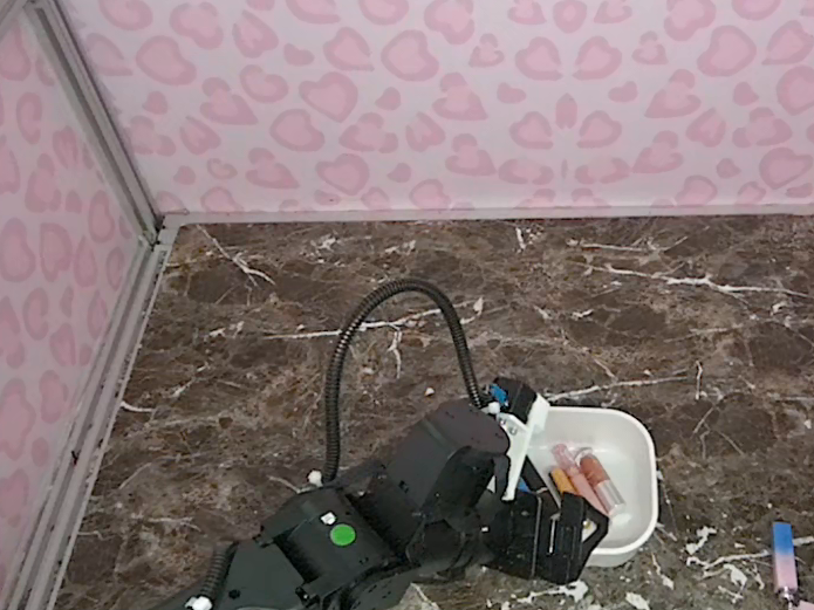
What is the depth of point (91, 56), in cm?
107.6
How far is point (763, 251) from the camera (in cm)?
120.1
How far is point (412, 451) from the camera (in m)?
0.579
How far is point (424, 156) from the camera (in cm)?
120.1
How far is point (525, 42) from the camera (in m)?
1.073
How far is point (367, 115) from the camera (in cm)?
115.2
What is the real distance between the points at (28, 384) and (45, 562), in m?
0.200
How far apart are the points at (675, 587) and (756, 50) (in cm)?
64.5
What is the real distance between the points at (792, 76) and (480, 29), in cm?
39.8
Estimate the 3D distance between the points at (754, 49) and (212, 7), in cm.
65.7
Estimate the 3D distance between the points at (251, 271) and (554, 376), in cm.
44.2
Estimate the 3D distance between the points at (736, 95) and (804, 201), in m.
0.230
